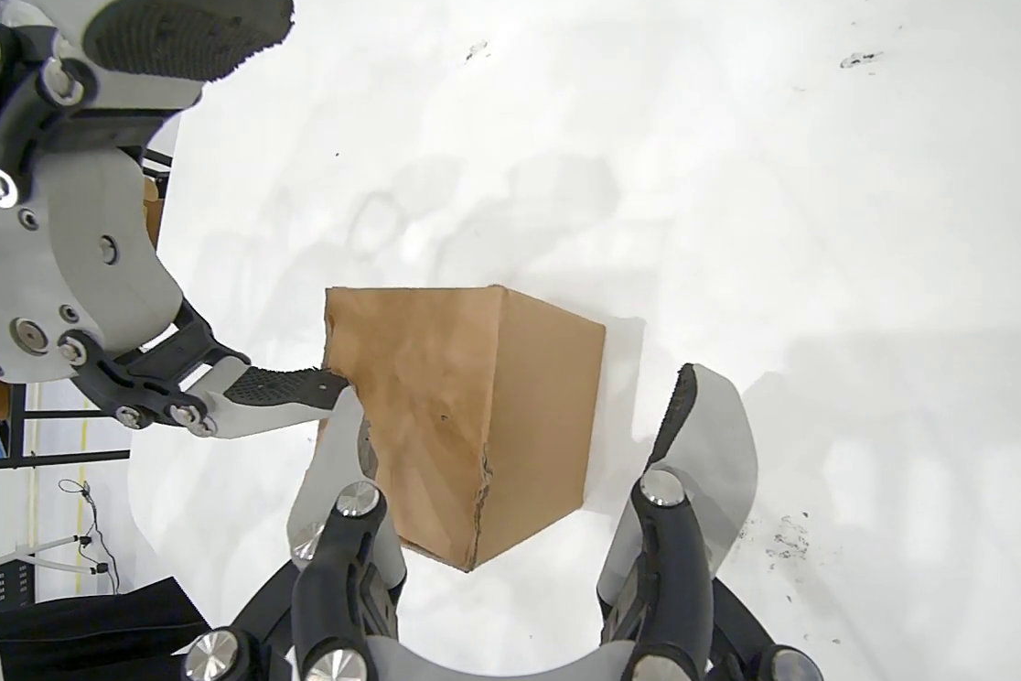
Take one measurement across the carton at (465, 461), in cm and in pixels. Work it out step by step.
Physical span ≈ 7.9 cm
Edges: (465, 288), (465, 571)
Apparent span = 571 − 288 = 283 px
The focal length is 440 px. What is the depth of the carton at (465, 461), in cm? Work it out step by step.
Depth = focal length × physical span ÷ apparent span = 440 × 7.9 ÷ 283 = 12.3 cm
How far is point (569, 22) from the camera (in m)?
0.196
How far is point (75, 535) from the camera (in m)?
2.088
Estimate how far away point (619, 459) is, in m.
0.182
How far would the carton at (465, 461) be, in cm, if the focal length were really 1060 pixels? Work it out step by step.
Depth = focal length × physical span ÷ apparent span = 1060 × 7.9 ÷ 283 = 29.6 cm
